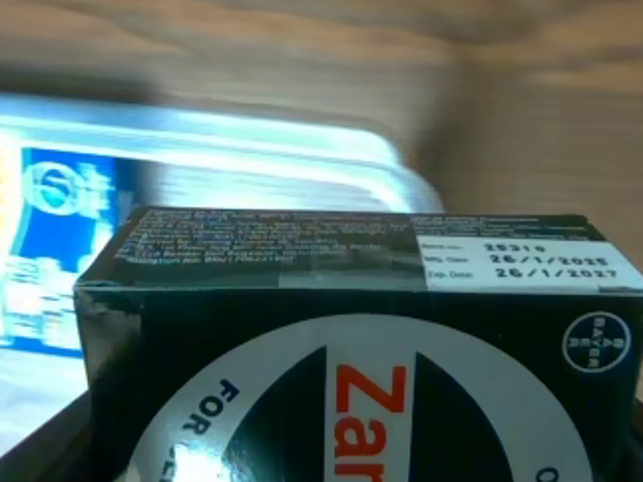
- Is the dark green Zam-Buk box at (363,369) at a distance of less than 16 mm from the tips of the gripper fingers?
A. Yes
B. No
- B
